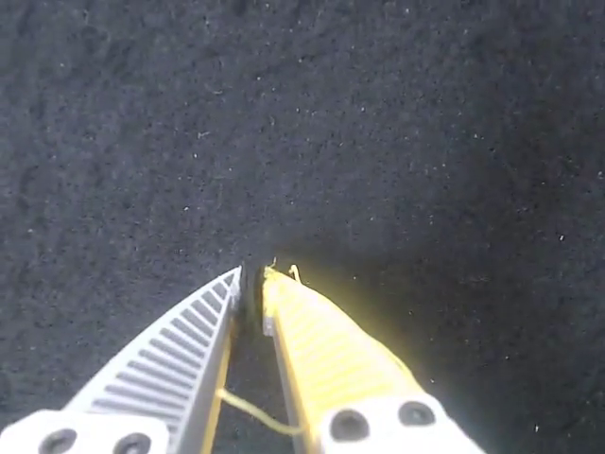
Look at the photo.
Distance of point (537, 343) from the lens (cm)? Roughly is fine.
15 centimeters
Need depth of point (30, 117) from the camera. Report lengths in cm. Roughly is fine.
13 centimeters
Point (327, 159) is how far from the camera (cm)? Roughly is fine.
14 centimeters
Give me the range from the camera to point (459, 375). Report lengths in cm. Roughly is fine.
15 centimeters
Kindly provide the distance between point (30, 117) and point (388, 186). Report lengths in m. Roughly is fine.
0.12 meters
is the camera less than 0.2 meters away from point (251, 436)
Yes
